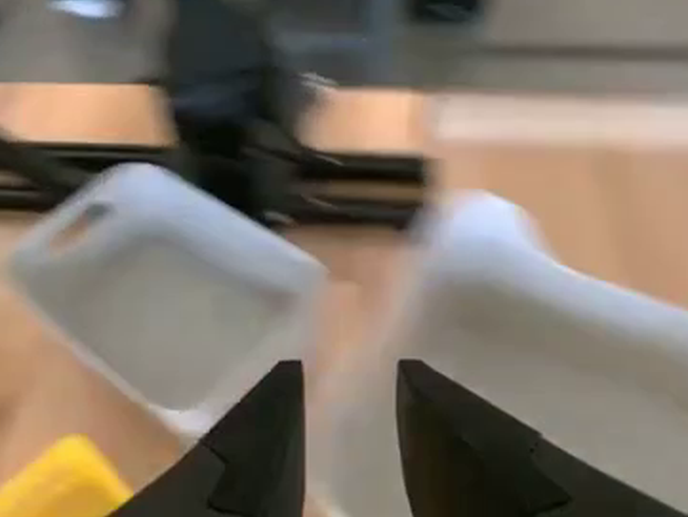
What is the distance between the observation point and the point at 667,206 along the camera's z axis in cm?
46.9

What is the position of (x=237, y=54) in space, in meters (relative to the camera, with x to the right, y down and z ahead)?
(-0.079, -0.148, 0.451)

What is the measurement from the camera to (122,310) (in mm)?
473

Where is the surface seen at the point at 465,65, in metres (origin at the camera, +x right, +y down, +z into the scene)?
(0.358, -0.571, 1.896)

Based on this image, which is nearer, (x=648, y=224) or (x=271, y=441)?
(x=271, y=441)

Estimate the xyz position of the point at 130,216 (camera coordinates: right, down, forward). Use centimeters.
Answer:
(-17.5, -3.4, 49.4)

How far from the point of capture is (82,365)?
1.456 feet

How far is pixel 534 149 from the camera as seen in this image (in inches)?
20.22

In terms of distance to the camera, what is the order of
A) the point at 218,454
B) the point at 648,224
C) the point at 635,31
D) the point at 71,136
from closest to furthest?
the point at 218,454, the point at 648,224, the point at 71,136, the point at 635,31

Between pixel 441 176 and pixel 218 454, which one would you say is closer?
pixel 218 454

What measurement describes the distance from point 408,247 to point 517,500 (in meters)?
0.46

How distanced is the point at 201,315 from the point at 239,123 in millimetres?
154

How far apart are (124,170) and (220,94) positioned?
0.10 metres

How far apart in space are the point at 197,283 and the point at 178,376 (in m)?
0.09

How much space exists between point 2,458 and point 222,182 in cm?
26.6

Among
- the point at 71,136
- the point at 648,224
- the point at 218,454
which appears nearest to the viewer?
the point at 218,454

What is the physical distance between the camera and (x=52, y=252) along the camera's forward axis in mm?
448

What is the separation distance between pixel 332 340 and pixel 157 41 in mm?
255

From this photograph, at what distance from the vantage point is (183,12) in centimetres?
43.6

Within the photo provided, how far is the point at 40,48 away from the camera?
6.343 feet

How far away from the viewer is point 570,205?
476 mm

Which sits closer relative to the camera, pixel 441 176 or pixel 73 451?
pixel 73 451

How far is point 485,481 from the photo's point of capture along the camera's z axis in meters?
0.07
